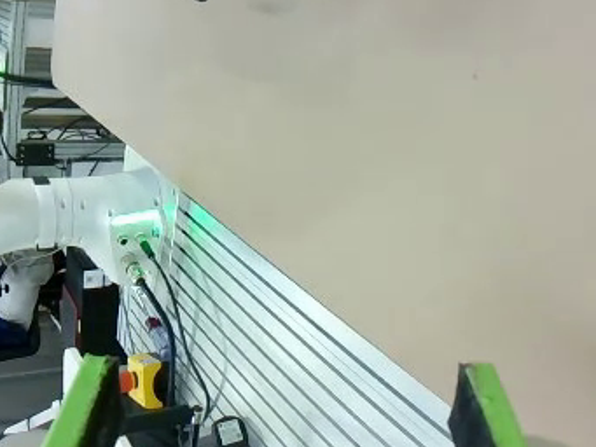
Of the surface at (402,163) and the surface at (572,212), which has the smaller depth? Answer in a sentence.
Between the surface at (402,163) and the surface at (572,212), the one closer to the camera is the surface at (572,212).
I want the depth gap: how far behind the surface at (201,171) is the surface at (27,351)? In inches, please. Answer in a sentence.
The depth of the surface at (27,351) exceeds that of the surface at (201,171) by 62.7 inches.
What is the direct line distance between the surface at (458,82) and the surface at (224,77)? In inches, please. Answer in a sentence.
Going straight from the surface at (458,82) to the surface at (224,77) covers 9.7 inches.
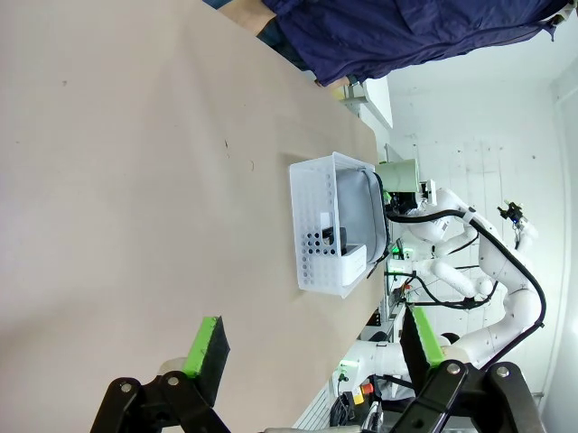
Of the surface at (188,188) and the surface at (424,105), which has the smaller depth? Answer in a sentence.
Between the surface at (188,188) and the surface at (424,105), the one closer to the camera is the surface at (188,188).
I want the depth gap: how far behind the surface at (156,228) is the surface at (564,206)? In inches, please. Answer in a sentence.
The depth of the surface at (564,206) exceeds that of the surface at (156,228) by 96.1 inches.
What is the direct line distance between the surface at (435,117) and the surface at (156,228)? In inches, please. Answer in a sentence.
Going straight from the surface at (435,117) to the surface at (156,228) covers 143.1 inches.
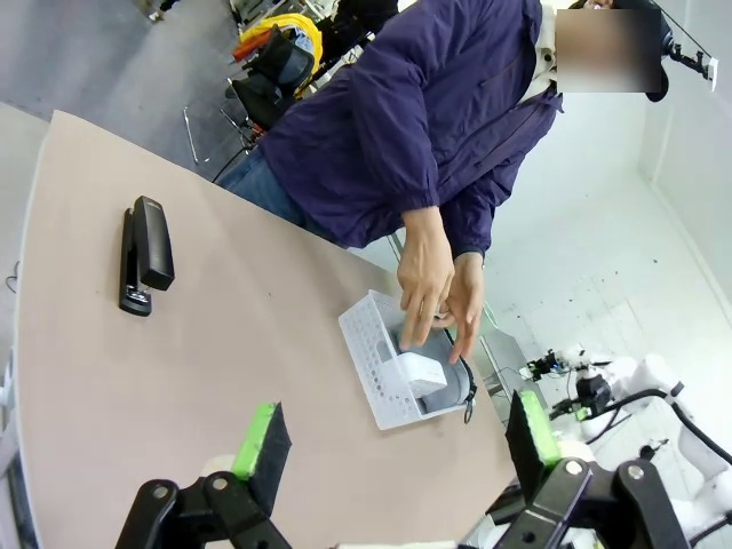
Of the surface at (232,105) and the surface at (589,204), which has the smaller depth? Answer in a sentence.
Between the surface at (232,105) and the surface at (589,204), the one closer to the camera is the surface at (232,105).
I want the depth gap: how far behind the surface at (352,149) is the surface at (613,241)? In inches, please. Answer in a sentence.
The depth of the surface at (613,241) exceeds that of the surface at (352,149) by 103.0 inches.
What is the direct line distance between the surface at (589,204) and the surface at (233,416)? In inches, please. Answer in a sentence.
Going straight from the surface at (589,204) to the surface at (233,416) covers 152.7 inches.
